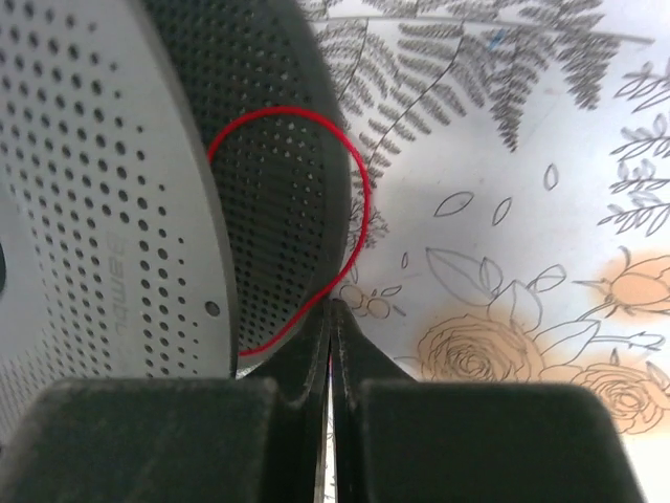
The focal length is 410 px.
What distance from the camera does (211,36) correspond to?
0.124 metres

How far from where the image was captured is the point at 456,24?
0.334 feet

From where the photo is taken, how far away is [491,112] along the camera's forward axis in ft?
0.350

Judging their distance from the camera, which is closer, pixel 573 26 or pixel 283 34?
pixel 573 26

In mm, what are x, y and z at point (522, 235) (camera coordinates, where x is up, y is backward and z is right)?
(6, -116, 53)

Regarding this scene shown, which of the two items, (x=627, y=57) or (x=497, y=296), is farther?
(x=497, y=296)

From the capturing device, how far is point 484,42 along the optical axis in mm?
101

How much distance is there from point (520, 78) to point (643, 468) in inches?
4.99

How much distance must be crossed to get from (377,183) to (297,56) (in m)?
0.044

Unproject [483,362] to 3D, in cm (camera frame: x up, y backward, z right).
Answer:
(-3.5, -13.7, 4.9)

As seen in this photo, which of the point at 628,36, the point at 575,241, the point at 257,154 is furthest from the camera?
the point at 257,154

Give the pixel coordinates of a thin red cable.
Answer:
(366, 199)

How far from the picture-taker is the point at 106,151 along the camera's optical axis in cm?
7.8

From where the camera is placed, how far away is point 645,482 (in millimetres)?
131

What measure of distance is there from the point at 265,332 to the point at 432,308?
68mm

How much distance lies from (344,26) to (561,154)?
0.067 meters

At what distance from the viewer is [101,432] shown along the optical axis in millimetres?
31

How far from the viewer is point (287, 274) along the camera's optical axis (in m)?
0.149
